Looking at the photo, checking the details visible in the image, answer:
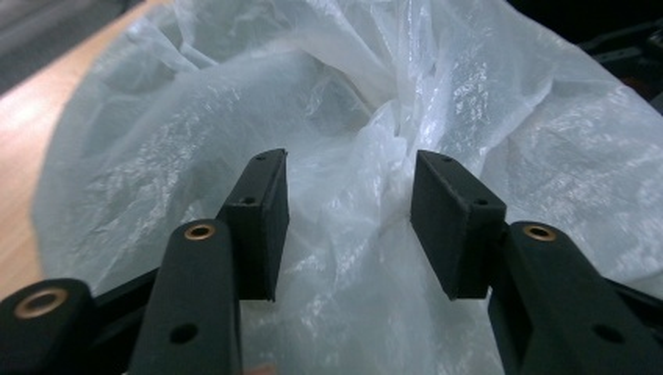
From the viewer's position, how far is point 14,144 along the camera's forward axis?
34.3 cm

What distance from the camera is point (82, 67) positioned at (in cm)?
40.7

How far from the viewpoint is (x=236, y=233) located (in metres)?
0.08

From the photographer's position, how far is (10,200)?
0.31 metres

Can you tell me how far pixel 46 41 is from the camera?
134.0cm

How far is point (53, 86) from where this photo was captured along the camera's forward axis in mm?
387

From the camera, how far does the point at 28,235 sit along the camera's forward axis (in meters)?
0.29
